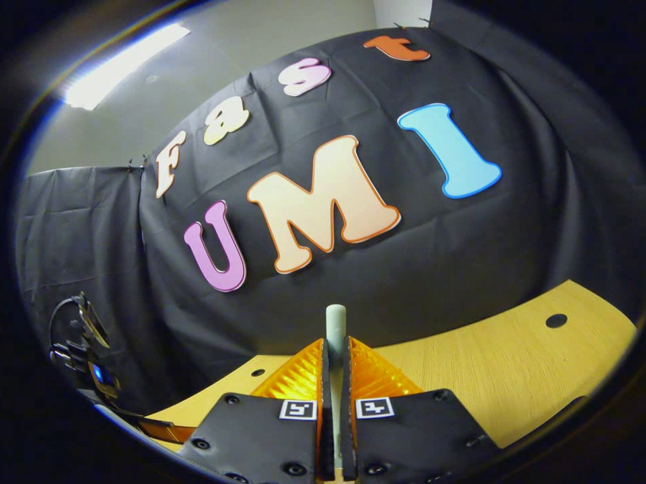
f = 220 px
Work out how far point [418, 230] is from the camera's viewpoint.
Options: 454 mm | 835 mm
454 mm

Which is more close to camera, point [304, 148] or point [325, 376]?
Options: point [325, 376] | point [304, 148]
point [325, 376]

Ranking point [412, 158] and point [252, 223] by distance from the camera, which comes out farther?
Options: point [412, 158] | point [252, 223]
point [252, 223]

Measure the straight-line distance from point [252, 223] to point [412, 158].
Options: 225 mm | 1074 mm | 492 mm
492 mm

